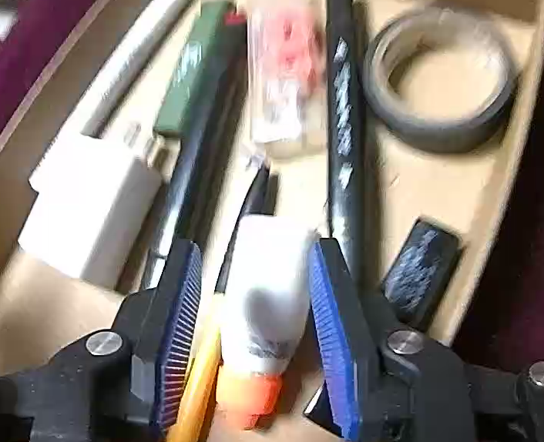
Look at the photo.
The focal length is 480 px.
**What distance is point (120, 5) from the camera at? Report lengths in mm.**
~224 mm

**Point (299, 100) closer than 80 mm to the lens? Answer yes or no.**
no

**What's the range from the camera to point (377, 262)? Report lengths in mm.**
~161 mm

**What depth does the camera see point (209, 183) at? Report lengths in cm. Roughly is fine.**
~19 cm

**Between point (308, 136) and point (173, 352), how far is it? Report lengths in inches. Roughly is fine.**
~4 in

